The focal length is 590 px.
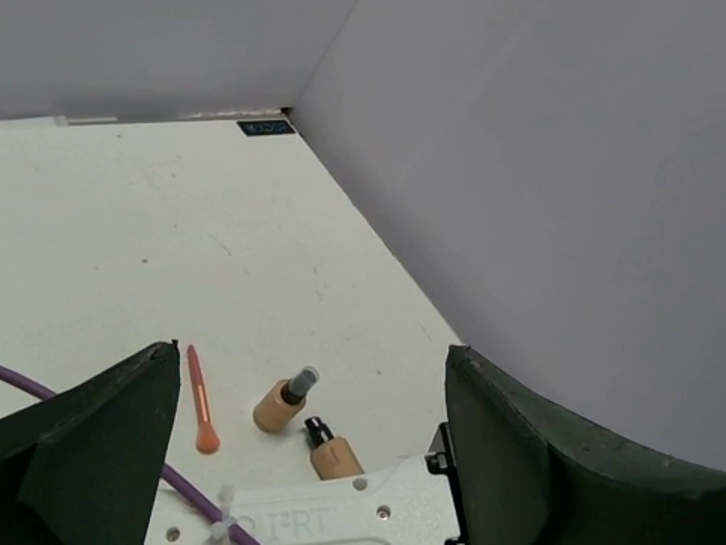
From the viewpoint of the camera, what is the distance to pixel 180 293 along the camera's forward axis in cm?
65.3

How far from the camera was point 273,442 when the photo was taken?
23.68 inches

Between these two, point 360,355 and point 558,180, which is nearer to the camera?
point 360,355

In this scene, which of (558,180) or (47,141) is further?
(558,180)

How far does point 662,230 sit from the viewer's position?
73.9 centimetres

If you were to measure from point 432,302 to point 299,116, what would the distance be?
16.22 inches

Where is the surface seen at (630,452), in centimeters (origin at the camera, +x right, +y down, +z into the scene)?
(3.7, 2.5, 8.2)

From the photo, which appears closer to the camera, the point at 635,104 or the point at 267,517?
the point at 267,517

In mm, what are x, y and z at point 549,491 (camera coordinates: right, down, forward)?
(24, 29, 77)

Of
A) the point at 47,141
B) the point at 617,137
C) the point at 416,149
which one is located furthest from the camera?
the point at 416,149

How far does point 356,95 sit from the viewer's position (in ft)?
3.201

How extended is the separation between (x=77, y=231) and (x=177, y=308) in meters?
0.138

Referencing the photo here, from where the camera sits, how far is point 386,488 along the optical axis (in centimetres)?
29.6

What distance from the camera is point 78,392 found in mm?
103

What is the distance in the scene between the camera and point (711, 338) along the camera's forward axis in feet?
2.391

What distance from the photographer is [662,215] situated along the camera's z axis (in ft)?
2.410

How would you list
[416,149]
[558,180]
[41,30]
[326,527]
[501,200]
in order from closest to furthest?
[326,527], [41,30], [558,180], [501,200], [416,149]

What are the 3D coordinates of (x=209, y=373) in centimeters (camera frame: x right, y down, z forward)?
(-16.3, 10.6, 61.1)

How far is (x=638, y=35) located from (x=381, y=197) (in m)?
0.432

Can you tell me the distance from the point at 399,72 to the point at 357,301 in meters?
0.366

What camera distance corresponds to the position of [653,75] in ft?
2.326

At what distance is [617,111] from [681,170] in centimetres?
10.4

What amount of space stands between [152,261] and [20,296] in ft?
0.487
